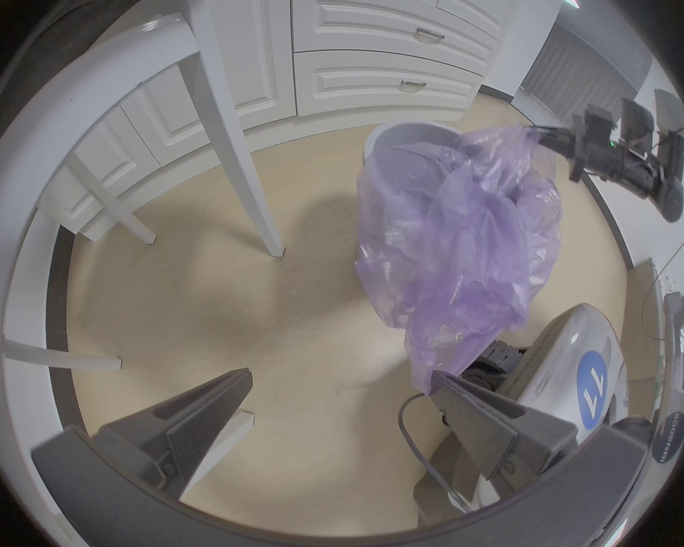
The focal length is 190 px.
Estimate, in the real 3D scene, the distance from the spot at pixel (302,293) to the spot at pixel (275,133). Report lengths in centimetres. 48.1cm
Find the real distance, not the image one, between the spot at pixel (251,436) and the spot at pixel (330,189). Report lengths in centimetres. 56.5cm
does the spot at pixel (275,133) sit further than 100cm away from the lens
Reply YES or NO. NO
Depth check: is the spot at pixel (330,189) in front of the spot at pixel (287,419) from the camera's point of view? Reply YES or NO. NO
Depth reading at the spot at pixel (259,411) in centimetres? 28.2cm
